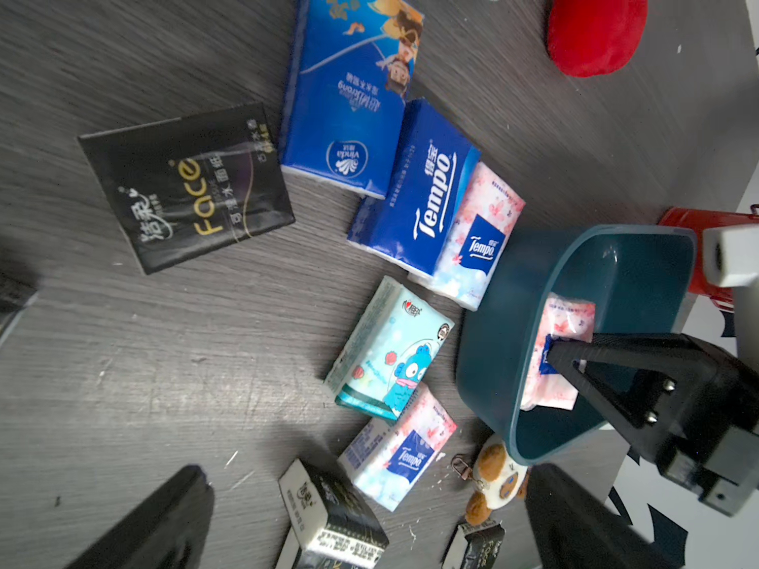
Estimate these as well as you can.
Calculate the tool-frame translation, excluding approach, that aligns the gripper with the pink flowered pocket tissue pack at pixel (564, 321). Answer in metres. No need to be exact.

right by 0.13 metres, then down by 0.03 metres

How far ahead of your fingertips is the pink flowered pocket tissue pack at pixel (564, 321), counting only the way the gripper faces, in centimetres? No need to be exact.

13 centimetres

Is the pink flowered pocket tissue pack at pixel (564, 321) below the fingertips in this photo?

no

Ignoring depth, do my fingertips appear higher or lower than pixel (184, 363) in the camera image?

lower

